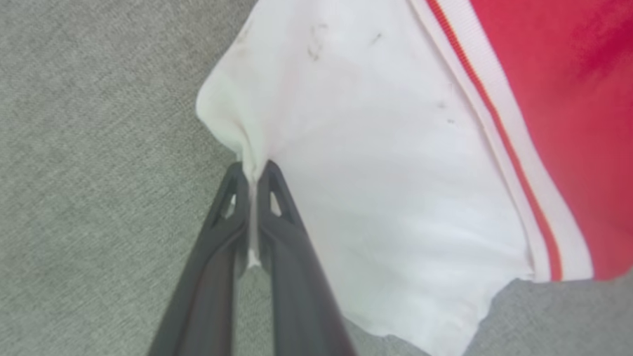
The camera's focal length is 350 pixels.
- What's the camera's distance to the spot at pixel (604, 148)? [cm] Digits only.
= 13
- If you measured straight from the spot at pixel (621, 310) to the spot at pixel (582, 109) with a ruler, what would you get? [cm] Digits only.
= 9
- Please identify which of the spot at pixel (621, 310) and the spot at pixel (582, 109) is nearest the camera.
= spot at pixel (582, 109)
